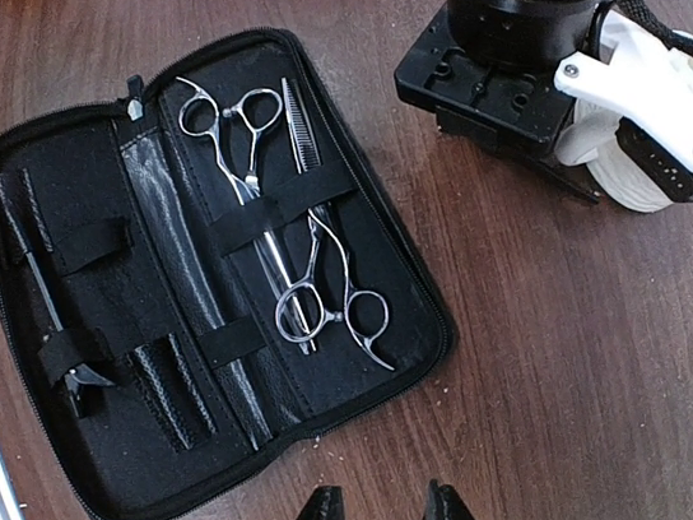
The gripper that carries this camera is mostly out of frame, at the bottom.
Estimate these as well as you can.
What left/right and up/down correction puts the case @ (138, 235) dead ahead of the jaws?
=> 5.0 in left, then 1.0 in up
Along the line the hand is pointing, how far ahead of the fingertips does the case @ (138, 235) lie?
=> 5.0 in
